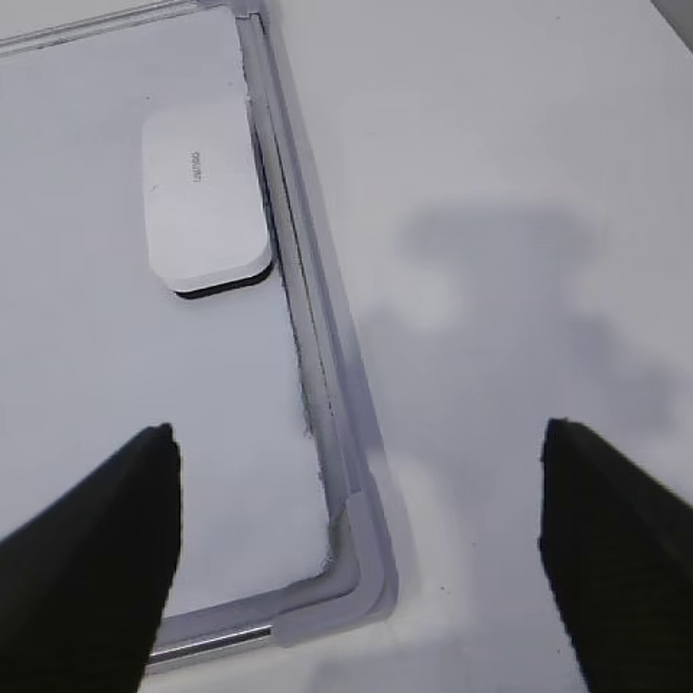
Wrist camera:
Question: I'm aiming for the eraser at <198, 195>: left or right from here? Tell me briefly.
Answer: That's left.

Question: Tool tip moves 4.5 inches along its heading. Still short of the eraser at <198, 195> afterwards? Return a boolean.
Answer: true

